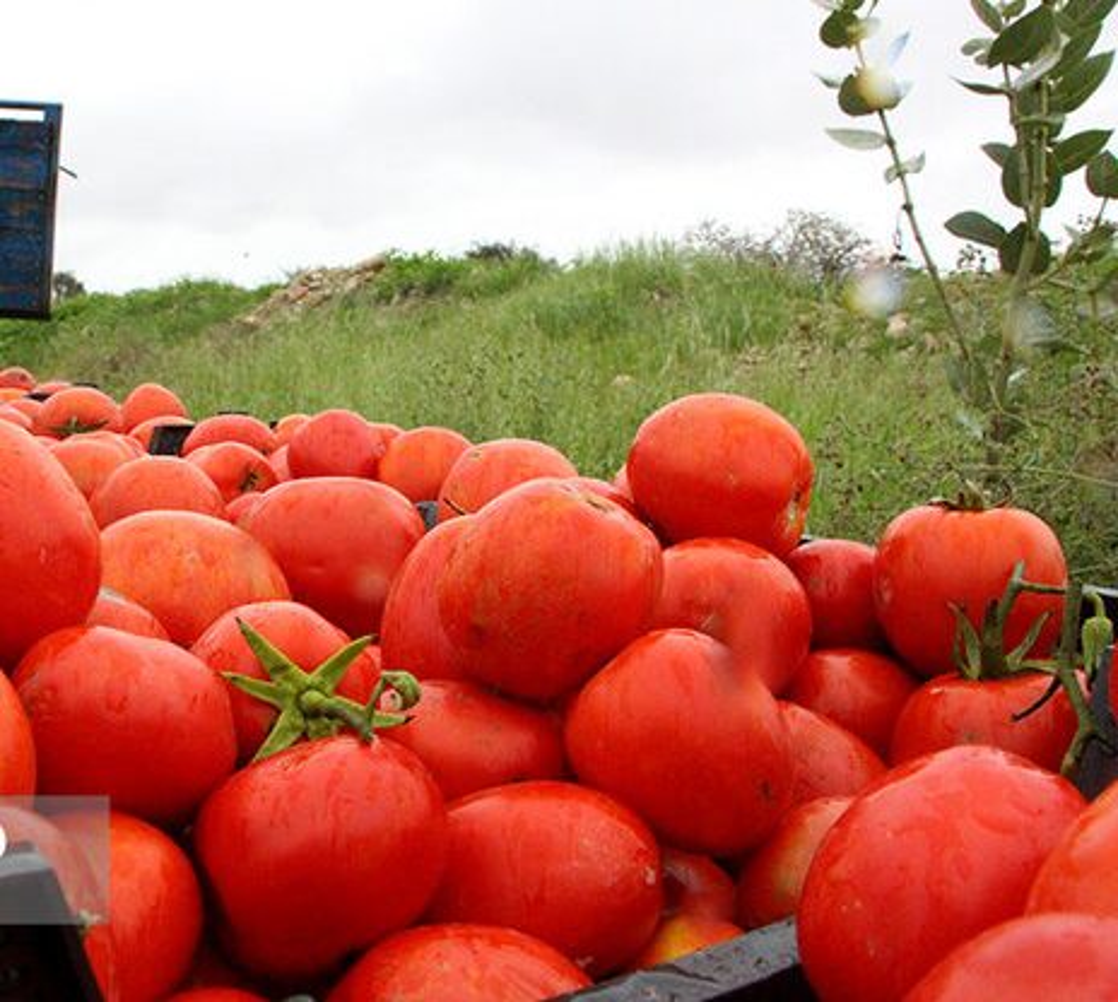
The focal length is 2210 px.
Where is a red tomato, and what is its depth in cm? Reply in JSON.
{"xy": [319, 851], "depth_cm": 58.8}
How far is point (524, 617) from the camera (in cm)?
67.6
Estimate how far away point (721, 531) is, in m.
0.775
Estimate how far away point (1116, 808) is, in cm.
48.5
